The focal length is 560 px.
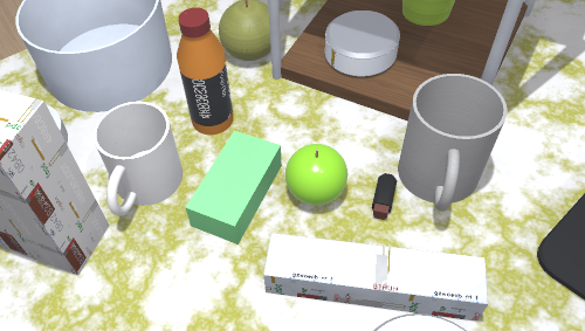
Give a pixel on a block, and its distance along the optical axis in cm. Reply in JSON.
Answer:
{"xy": [234, 186], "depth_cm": 55.3}

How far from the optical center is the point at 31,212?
44.3 cm

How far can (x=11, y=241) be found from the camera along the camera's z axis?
525 mm

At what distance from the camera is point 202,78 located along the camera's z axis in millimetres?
572

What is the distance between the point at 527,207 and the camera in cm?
57.7

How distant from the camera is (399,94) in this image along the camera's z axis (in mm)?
650

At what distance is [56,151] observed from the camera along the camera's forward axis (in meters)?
0.451

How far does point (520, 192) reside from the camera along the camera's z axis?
58.8 centimetres

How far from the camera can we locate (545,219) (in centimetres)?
56.8

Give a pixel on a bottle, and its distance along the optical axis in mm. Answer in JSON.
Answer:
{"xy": [204, 74], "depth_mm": 567}
